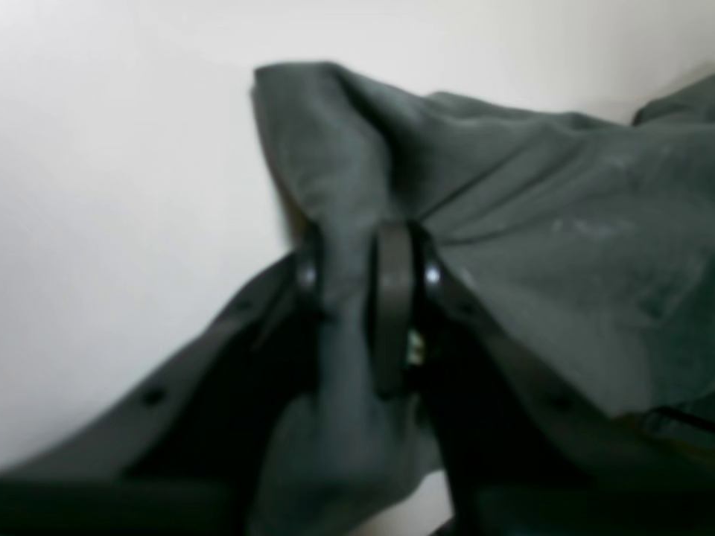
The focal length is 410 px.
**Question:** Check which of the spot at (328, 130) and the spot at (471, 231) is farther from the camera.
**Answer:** spot at (471, 231)

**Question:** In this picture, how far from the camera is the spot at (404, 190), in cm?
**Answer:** 12.7

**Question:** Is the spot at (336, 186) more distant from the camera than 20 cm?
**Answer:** No.

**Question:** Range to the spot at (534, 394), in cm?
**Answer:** 6.4

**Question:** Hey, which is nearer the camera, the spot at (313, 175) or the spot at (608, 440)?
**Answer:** spot at (608, 440)

